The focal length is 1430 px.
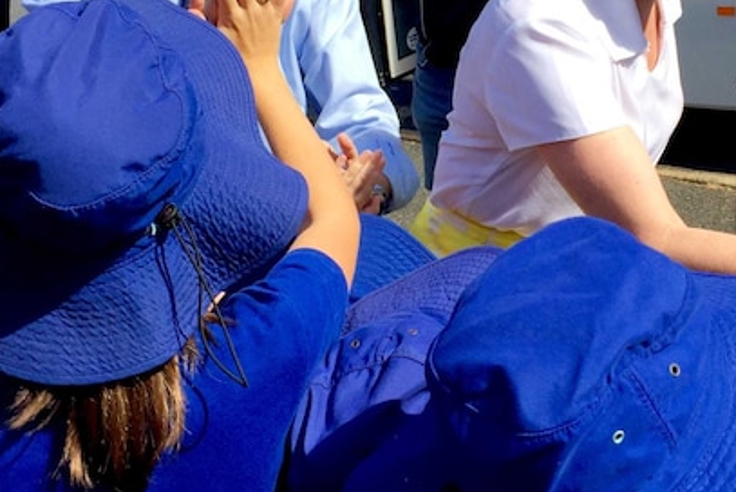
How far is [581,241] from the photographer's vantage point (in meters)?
1.41

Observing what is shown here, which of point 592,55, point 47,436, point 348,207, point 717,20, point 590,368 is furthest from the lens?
point 717,20

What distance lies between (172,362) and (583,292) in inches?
17.1

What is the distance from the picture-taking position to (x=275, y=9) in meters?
2.10

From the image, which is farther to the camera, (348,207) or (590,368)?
(348,207)

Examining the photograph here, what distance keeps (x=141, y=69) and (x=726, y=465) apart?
0.70 meters

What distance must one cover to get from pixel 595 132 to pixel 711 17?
3.75 m

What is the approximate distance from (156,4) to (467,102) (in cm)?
73

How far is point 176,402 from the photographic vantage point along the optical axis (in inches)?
58.3

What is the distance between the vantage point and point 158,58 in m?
1.51

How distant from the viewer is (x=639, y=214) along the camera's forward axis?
2.14m

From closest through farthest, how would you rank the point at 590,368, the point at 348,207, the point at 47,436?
the point at 590,368 < the point at 47,436 < the point at 348,207

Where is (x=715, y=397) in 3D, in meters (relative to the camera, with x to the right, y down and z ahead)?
(0.33, 0.14, 1.34)

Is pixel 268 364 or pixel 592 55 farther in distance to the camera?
pixel 592 55

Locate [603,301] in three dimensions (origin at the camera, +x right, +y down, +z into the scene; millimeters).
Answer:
(215, 51, 1303)

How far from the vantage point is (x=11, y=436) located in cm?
149

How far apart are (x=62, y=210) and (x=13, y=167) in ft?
0.20

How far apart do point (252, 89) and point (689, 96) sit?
4.25 metres

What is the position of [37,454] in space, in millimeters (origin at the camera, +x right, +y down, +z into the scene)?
(-328, 207, 1484)

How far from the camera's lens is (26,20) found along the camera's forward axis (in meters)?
1.52

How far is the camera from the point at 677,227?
7.06 ft

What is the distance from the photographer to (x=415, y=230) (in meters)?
2.59
